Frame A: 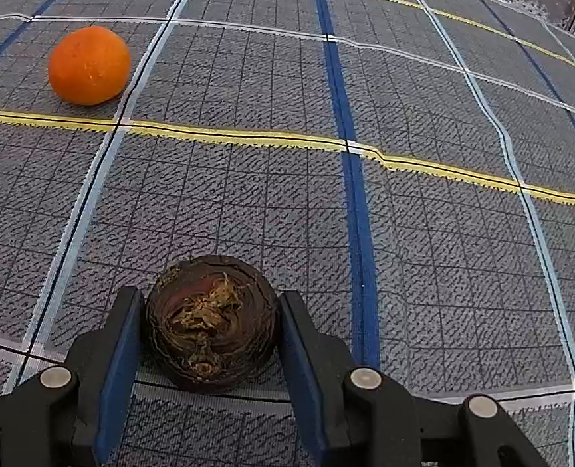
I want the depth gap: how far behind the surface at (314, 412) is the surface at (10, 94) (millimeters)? 93mm behind.
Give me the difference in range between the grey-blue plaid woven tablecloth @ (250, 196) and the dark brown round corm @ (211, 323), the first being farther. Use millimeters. Roughly 55mm.
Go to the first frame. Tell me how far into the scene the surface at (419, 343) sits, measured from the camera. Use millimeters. About 134mm.
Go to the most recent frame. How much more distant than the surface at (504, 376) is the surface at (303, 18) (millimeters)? Roughly 125mm.
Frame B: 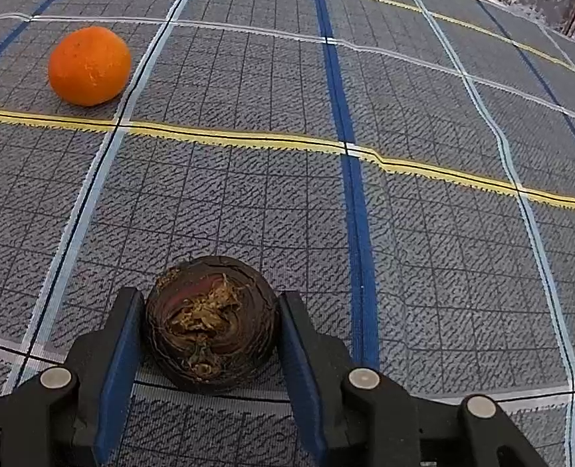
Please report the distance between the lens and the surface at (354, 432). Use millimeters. Somewhere near 72mm.
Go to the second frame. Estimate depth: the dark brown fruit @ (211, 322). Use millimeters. The dark brown fruit @ (211, 322) sits about 102mm away.
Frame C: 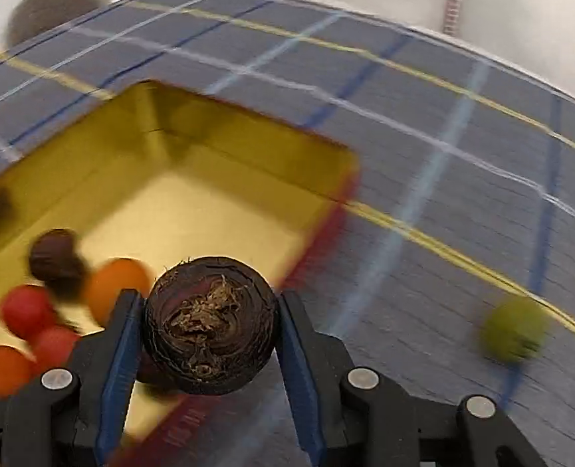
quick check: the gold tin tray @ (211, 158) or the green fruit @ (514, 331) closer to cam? That's the green fruit.
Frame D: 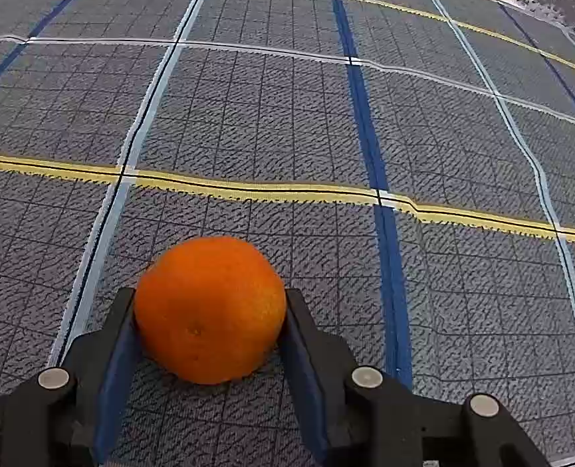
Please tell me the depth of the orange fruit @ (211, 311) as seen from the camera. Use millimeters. 97mm or so.
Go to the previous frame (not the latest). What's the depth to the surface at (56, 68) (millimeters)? The depth is 391mm.
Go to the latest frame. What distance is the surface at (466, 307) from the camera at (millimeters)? 143mm from the camera.
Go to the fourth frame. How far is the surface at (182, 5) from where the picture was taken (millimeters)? 247mm or so.
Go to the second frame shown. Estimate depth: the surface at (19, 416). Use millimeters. It's about 58mm away.
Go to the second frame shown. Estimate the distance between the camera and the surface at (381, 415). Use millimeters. The depth is 72mm.
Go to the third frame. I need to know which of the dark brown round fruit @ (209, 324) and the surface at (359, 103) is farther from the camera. The farther one is the surface at (359, 103).
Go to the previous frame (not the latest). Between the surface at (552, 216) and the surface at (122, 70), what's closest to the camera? Should be the surface at (552, 216).
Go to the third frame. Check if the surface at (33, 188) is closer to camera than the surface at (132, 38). yes
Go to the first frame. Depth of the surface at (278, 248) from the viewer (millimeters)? Depth: 147mm.
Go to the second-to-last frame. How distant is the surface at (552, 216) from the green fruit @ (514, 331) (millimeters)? Roughly 141mm in a straight line.
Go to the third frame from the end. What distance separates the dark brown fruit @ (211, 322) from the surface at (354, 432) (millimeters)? roughly 48mm
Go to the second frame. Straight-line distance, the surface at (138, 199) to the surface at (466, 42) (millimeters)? About 299mm apart.
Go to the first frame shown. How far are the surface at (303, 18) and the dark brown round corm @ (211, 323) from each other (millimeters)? It's about 233mm.
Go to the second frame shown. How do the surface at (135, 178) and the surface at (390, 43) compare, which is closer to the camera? The surface at (135, 178) is nearer the lens.
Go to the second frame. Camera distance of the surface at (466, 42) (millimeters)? About 299mm.
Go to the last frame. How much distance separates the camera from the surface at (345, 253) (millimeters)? Estimated at 149mm.
